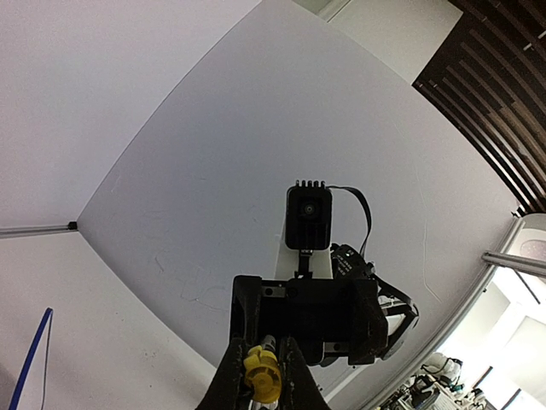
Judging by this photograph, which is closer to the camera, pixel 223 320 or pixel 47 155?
pixel 47 155

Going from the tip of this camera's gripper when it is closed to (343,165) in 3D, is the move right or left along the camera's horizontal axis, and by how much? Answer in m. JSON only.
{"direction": "right", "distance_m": 0.202}

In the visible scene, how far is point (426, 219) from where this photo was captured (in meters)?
0.708

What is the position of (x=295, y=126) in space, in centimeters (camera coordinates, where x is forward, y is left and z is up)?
(75.3, -7.9, 19.3)

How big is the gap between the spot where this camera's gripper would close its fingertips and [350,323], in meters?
0.134

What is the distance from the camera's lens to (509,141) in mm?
1727

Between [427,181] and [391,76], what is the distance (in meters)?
0.316

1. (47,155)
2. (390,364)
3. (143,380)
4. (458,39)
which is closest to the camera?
(143,380)

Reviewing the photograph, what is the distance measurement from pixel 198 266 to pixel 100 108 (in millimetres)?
479

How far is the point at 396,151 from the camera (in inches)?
28.49

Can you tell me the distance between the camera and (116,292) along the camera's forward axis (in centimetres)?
67.7

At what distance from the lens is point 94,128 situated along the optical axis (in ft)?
2.023

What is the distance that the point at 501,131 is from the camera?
174.3cm

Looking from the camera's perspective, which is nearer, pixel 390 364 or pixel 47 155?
pixel 47 155

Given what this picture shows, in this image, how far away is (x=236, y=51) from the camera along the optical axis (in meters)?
0.780

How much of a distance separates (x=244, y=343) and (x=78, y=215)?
910mm

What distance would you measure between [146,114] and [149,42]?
0.241 metres

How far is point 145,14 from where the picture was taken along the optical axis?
494 millimetres

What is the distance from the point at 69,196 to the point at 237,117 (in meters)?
0.526

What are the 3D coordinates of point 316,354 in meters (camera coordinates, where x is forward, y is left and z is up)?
(0.192, -0.037, -0.114)

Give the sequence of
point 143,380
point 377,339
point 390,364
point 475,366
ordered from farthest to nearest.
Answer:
point 475,366 → point 390,364 → point 143,380 → point 377,339

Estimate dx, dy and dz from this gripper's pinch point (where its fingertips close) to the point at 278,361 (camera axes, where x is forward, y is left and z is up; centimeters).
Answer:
(-1.2, -0.4, 0.1)

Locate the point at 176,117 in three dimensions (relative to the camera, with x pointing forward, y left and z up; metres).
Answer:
(0.786, 0.257, 0.236)

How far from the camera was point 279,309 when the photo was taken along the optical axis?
0.211m

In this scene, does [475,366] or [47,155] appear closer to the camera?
[47,155]

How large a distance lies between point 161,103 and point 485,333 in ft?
16.258

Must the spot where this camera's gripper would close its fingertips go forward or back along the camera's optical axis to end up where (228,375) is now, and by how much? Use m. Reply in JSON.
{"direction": "back", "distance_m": 0.026}
